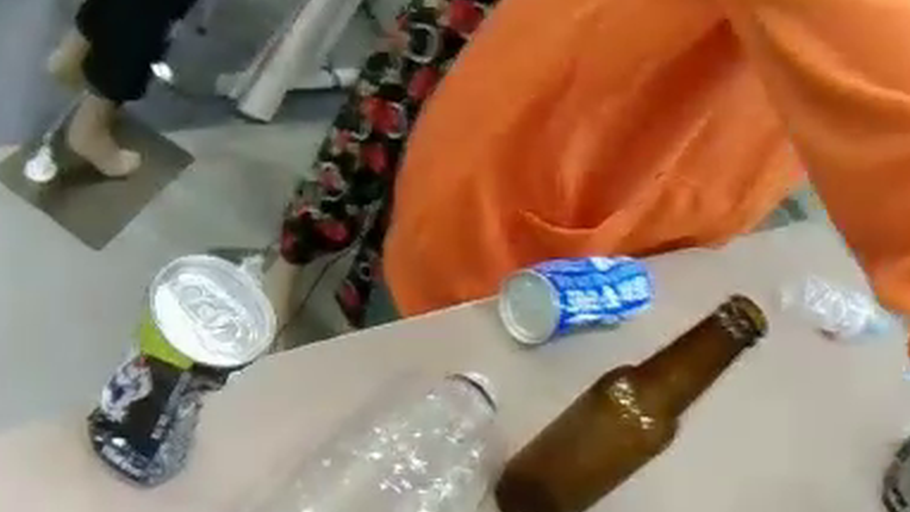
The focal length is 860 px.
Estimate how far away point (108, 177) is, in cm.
154.5
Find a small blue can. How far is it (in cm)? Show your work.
Pixel: (563, 296)
Edges: (566, 261), (582, 326)
Size in the image = √((582 - 566)² + (326 - 261)²) = 67 px
Physical size ≈ 4.9 cm
Distance = focal length · physical size / size in the image = 860 · 4.9 / 67 = 62.9 cm
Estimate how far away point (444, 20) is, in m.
1.086
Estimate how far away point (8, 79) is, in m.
1.485
